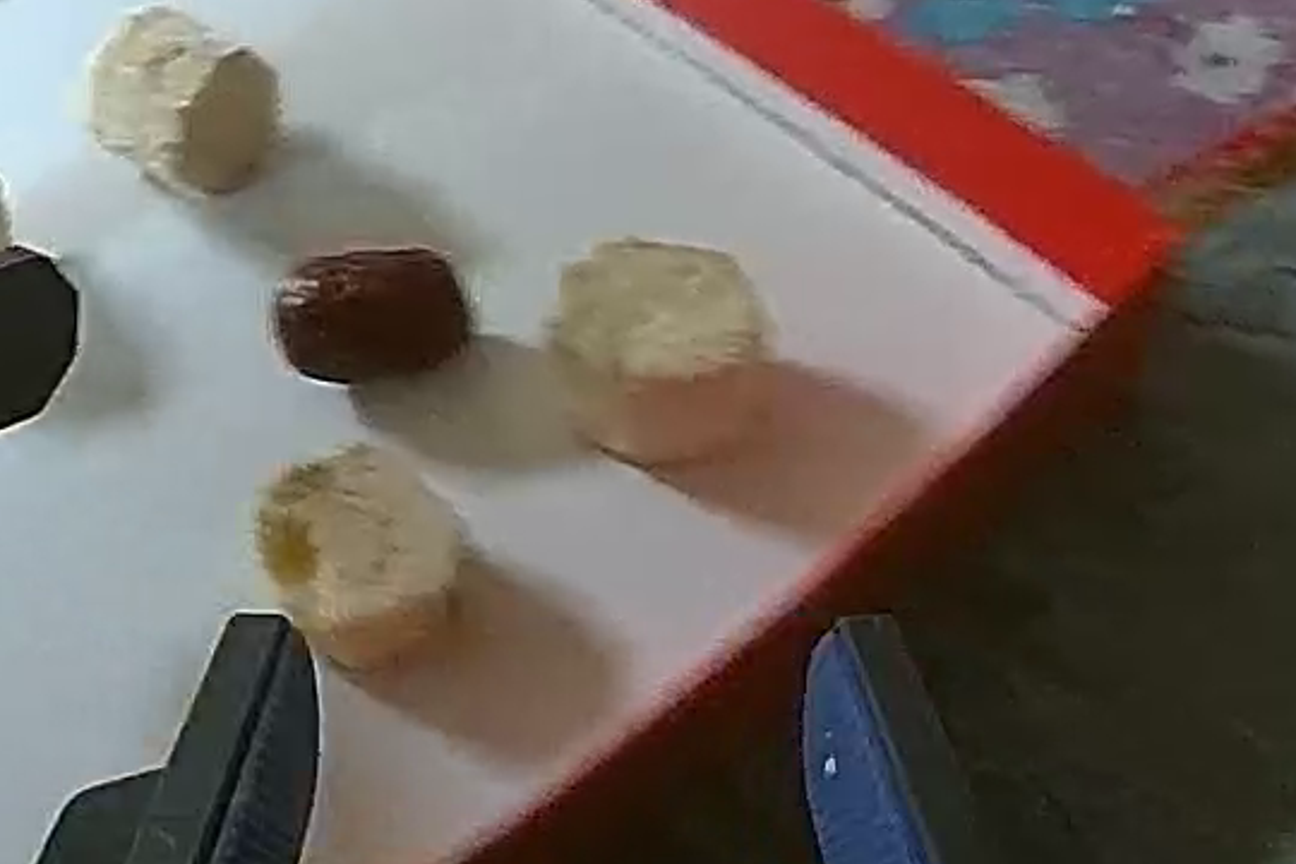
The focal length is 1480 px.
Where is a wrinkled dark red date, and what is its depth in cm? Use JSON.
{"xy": [356, 308], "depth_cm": 20.2}
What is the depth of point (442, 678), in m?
0.180
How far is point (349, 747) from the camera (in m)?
0.175
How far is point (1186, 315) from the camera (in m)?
0.204
